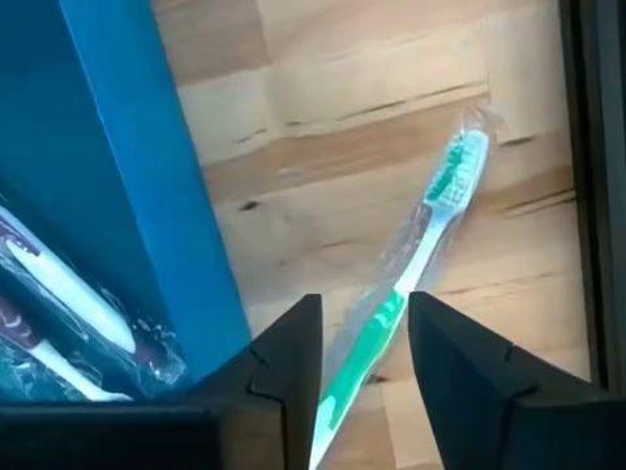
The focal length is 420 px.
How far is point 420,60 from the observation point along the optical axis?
0.143m

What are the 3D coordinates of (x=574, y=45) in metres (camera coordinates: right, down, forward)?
(0.086, -0.063, 0.134)

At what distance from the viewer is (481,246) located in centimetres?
15.8

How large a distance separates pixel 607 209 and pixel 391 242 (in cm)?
7.3

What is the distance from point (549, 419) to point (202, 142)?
5.44 inches

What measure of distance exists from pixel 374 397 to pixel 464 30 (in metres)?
0.144

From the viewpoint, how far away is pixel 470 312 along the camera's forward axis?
0.541 ft

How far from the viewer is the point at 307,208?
0.521ft

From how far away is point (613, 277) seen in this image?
0.462ft

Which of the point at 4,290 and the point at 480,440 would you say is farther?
the point at 4,290

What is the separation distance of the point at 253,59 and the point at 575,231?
13.4 centimetres

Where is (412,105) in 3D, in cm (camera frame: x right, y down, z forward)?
(3.5, -4.6, 14.7)

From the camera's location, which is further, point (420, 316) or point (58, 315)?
point (58, 315)

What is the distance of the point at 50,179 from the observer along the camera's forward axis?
15.7 cm

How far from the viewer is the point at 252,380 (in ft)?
0.205

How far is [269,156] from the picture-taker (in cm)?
15.5

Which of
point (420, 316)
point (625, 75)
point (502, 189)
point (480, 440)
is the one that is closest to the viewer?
point (480, 440)

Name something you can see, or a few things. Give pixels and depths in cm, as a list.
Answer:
- green toothbrush (408, 282): 16.2 cm
